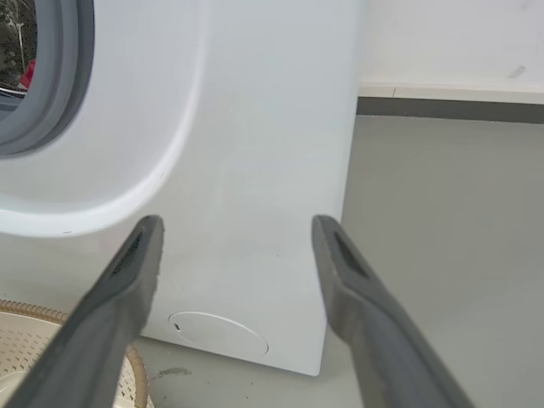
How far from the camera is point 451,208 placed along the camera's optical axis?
0.661 meters

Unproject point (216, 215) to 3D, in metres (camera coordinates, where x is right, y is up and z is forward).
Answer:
(-0.039, -0.007, 0.262)

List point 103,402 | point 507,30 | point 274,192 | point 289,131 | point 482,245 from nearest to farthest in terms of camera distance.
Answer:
1. point 103,402
2. point 289,131
3. point 274,192
4. point 482,245
5. point 507,30

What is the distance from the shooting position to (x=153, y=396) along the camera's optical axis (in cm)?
46.2

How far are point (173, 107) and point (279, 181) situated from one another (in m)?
0.077

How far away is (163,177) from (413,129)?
0.694 m

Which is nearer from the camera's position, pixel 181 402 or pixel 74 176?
pixel 74 176

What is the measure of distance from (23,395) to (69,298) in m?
0.445

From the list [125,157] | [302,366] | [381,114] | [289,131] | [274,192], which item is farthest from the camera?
[381,114]

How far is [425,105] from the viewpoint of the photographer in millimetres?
825

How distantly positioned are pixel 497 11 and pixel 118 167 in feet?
2.349

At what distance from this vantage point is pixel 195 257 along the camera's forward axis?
308mm

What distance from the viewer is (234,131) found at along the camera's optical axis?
206mm

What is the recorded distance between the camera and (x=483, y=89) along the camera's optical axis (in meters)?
0.771

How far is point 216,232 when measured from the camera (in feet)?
0.908

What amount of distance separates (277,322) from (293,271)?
91 millimetres

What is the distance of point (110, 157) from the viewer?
0.271m

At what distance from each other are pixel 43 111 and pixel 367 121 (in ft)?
2.336

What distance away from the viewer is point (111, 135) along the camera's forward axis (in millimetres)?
254

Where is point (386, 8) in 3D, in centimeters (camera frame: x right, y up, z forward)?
(20.9, 36.2, 71.5)

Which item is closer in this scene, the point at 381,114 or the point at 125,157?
the point at 125,157

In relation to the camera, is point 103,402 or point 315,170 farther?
point 315,170

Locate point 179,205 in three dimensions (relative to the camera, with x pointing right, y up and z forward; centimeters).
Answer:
(-6.6, -0.1, 26.1)
